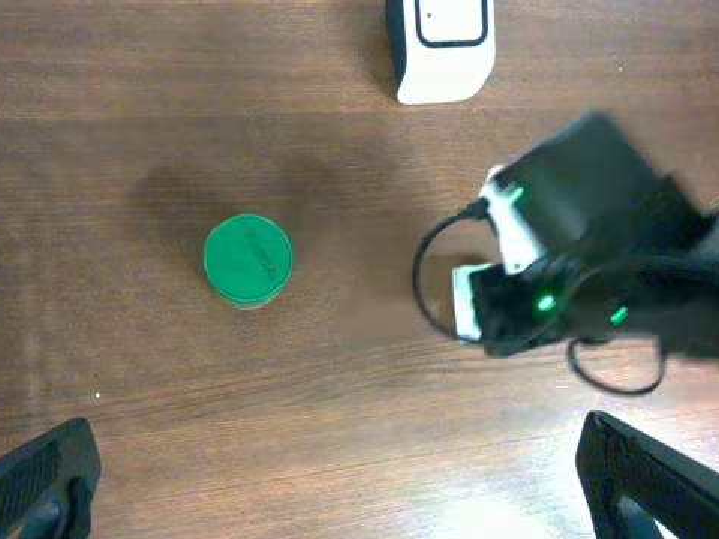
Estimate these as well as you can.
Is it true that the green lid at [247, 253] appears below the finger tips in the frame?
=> no
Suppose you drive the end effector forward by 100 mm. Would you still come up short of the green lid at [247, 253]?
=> yes
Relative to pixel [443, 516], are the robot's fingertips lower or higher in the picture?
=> higher
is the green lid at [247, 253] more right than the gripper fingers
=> no
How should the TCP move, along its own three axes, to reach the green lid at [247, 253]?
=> left: 69 mm, down: 76 mm, forward: 261 mm
